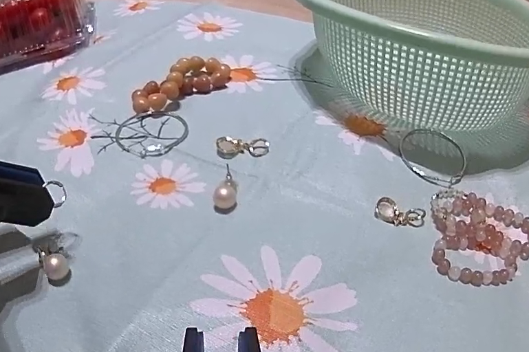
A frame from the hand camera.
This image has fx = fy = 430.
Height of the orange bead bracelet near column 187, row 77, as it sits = 1.5 centimetres.
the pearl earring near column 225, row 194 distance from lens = 21.7 centimetres.
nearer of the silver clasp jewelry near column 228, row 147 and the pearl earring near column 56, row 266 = The pearl earring.
